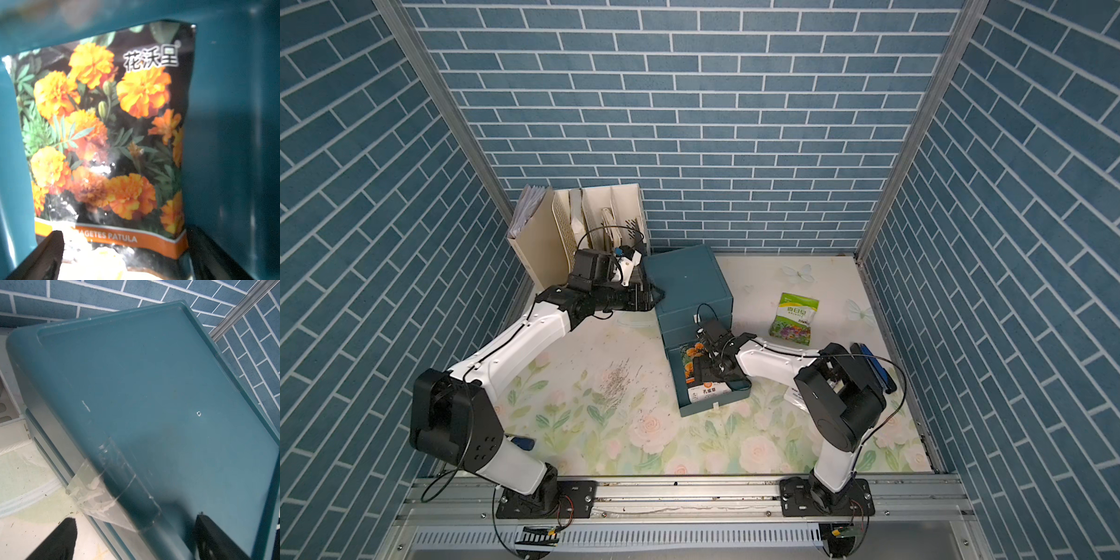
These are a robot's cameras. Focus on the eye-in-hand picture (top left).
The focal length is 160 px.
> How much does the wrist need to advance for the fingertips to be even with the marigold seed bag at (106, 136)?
1.5 centimeters
